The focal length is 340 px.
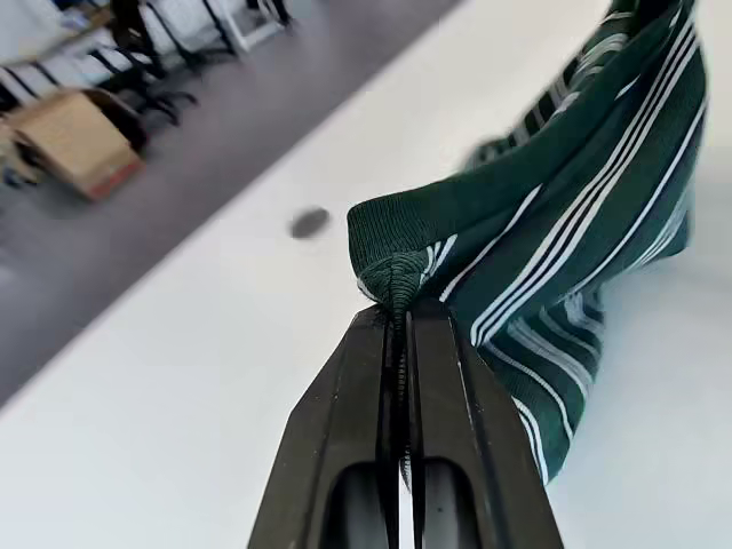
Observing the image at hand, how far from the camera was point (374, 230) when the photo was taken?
9.5 cm

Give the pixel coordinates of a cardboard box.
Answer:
(74, 144)

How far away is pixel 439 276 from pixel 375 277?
21 mm

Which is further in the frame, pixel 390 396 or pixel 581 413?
pixel 581 413

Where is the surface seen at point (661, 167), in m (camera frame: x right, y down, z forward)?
(0.107, -0.048, 0.130)

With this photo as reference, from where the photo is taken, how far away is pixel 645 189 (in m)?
0.129

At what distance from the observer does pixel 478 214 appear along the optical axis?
0.102m

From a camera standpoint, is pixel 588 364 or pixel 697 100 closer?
pixel 697 100

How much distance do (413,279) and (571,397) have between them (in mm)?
136

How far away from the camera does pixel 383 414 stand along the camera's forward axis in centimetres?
6.1

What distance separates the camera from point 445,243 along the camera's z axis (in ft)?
0.322

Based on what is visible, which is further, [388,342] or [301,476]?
[388,342]

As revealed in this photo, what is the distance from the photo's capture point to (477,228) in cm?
10.3

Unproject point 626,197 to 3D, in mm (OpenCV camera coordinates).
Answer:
(91, -36, 127)

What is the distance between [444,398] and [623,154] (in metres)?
0.126

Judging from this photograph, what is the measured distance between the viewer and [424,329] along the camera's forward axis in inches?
2.92

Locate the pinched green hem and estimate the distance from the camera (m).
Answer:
[396,280], 0.091 m

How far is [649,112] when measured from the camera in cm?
13.1

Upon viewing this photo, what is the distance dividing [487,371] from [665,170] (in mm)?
125
